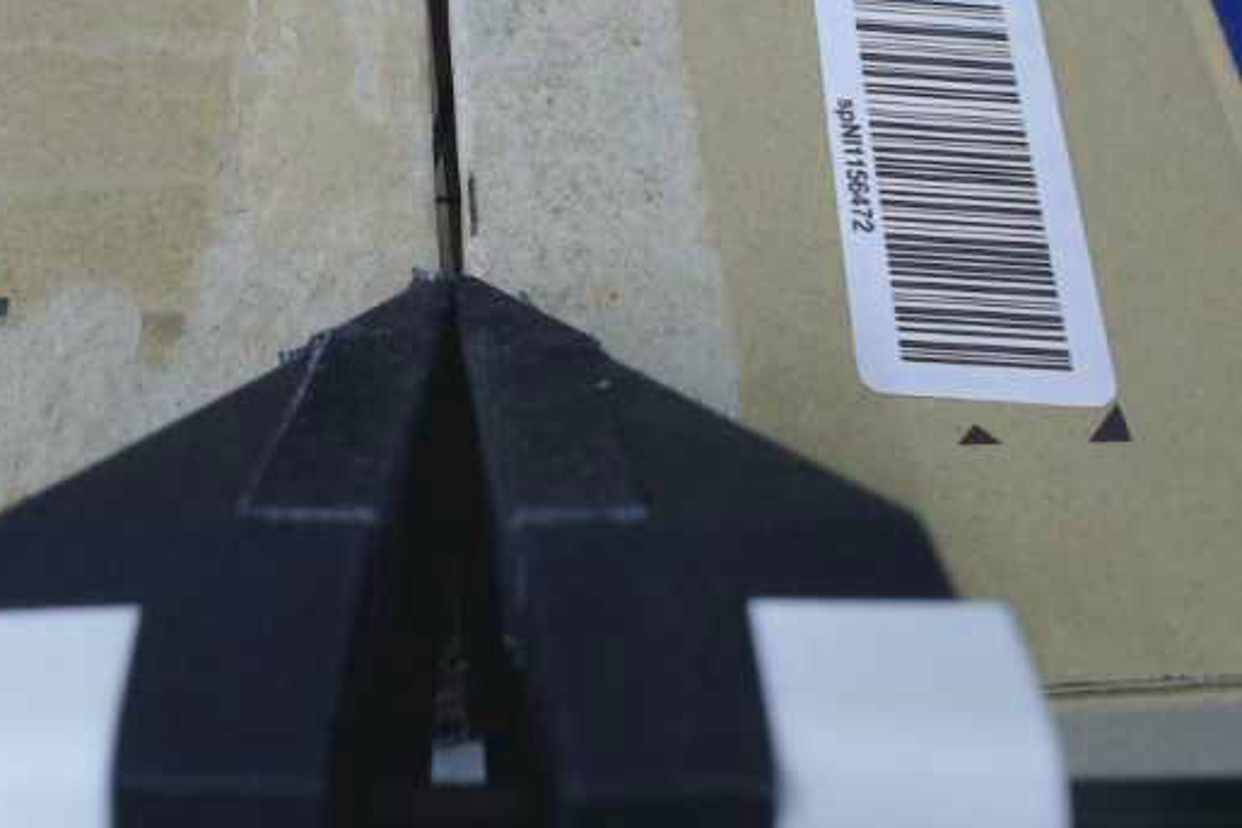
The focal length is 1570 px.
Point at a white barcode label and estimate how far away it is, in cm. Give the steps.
Pixel: (958, 179)
Edges: (838, 204), (1071, 177)
Span in the image = √((1071 - 838)² + (204 - 177)²) = 235 px
Actual span ≈ 2.9 cm
Depth = focal length · actual span / span in the image = 1570 · 2.9 / 235 = 19.4 cm
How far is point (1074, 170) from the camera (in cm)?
18.9
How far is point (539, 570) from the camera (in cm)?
9.0
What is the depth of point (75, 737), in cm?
7.8
